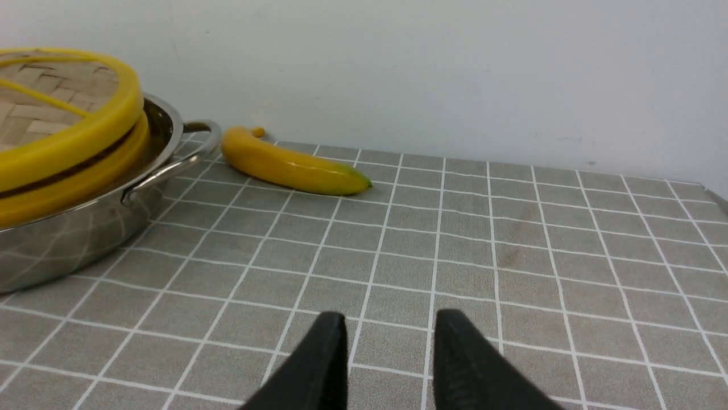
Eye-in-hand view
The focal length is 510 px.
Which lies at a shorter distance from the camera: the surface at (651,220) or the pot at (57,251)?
The pot at (57,251)
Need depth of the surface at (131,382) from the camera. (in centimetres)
~30 cm
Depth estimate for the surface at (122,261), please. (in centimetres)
~40 cm
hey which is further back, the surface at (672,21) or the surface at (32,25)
The surface at (32,25)
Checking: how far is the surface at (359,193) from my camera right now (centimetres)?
~49 cm
